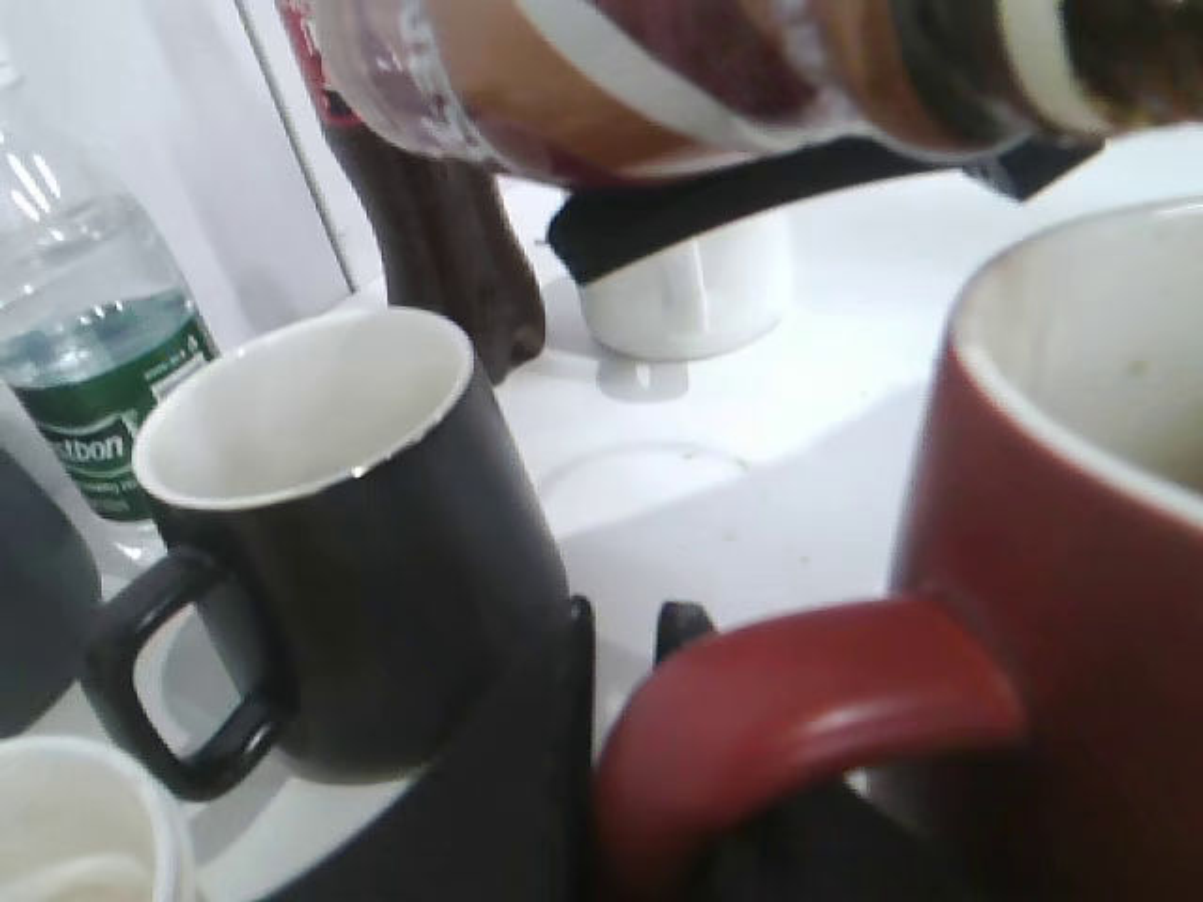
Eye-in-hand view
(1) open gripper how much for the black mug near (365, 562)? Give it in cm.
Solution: 9.3cm, roughly.
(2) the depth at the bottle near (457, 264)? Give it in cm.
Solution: Roughly 30.1cm from the viewpoint.
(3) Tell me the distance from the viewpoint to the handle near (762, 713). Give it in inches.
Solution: It's about 2.6in away.
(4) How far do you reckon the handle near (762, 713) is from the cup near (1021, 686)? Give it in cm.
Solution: 2.0cm
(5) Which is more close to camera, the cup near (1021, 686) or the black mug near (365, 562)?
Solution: Pretty sure it's the cup.
